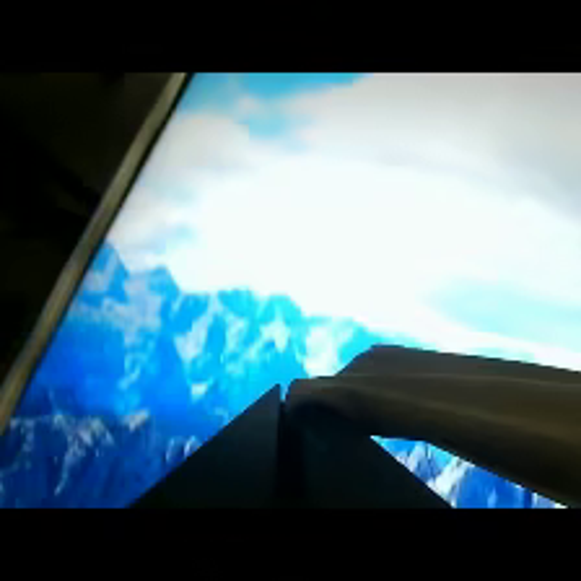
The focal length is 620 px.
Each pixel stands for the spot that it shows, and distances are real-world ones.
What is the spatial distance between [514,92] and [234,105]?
25.2cm

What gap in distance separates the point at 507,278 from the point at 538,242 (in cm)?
3.7

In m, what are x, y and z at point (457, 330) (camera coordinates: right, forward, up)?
(0.141, 0.472, -0.021)

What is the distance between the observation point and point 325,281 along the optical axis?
1.690ft

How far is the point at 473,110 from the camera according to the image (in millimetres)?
529

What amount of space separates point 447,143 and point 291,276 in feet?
0.564

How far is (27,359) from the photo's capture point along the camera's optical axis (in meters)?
0.554

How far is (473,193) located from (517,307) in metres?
0.103

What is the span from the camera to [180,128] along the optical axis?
60.8 cm

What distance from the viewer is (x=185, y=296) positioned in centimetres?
54.5

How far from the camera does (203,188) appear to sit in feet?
1.907

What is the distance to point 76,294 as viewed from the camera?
0.576m

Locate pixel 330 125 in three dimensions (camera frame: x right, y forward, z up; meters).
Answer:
(0.054, 0.565, 0.160)

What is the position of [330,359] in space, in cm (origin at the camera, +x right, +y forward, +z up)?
(4.7, 49.3, -4.5)

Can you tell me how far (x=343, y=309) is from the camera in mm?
503

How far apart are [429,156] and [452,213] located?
2.24 inches

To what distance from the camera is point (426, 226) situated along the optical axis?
0.507 m

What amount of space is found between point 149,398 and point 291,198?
0.212 m
